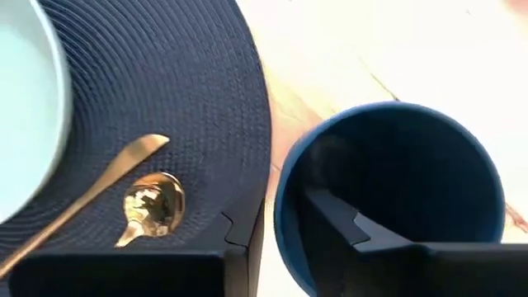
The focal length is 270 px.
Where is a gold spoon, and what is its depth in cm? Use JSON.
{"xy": [154, 196], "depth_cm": 18.1}
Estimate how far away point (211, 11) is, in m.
0.187
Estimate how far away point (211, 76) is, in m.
0.190
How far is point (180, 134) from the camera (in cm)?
19.4
